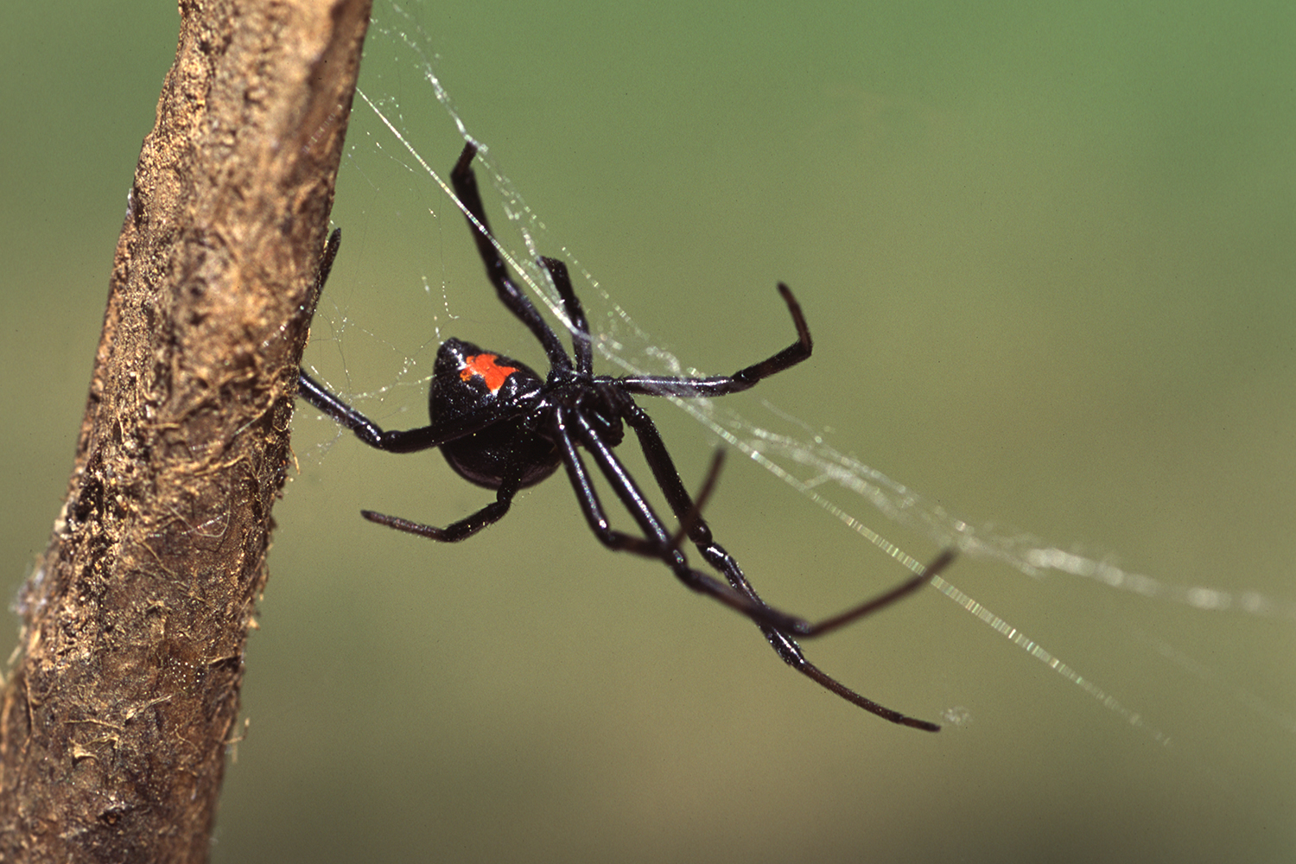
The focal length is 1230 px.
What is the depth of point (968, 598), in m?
0.071
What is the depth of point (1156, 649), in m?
0.071
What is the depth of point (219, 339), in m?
0.040
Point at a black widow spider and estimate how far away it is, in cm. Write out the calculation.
Pixel: (585, 416)
Edge pixels: (320, 261), (937, 727)
Span in pixels = √((937 - 320)² + (727 - 261)²) = 773 px
Physical span ≈ 3.5 cm
Distance from the camera = focal length · physical span / span in pixels = 1230 · 3.5 / 773 = 5.6 cm
